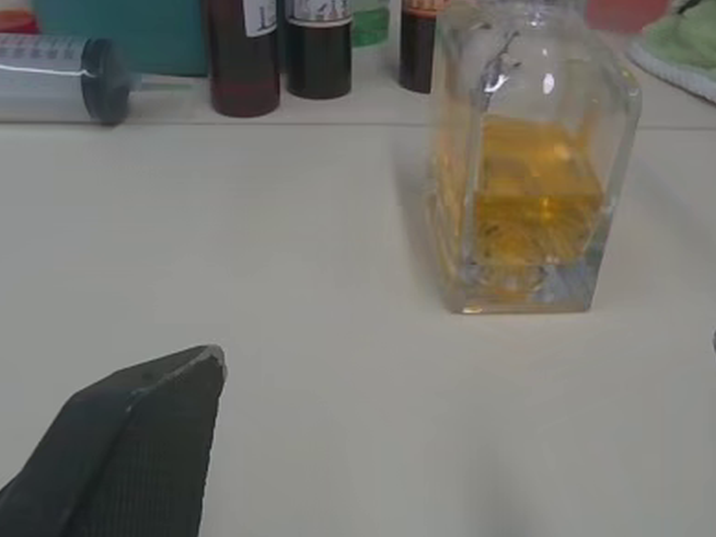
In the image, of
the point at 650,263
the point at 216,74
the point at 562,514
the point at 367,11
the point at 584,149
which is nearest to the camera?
the point at 562,514

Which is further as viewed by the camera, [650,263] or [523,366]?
[650,263]

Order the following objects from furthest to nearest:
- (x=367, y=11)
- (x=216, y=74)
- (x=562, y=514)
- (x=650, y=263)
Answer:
(x=367, y=11), (x=216, y=74), (x=650, y=263), (x=562, y=514)

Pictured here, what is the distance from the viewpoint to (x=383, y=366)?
0.23 metres

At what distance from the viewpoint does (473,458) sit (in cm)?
20.1

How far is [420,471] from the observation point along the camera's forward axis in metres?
0.20

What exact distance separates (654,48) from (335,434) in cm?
41.4

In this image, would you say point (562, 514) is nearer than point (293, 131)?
Yes

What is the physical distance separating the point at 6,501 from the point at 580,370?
0.20 m

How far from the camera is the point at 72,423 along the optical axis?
0.07m

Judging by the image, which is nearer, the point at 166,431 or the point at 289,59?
the point at 166,431

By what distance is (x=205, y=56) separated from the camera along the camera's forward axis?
1.272ft

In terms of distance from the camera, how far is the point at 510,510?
185 millimetres

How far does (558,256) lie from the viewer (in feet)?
0.82

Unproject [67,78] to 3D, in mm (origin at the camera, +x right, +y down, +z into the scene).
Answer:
(-141, -92, 363)

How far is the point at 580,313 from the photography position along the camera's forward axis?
0.26 m

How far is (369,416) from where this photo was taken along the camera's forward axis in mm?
214

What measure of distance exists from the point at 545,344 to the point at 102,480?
0.655 feet

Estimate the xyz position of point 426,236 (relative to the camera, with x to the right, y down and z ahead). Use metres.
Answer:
(0.029, -0.013, 0.304)

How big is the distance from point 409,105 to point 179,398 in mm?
355

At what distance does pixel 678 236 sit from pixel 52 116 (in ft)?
1.01

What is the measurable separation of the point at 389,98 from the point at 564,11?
19.6cm

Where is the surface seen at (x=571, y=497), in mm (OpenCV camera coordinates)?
(57, 61, 189)
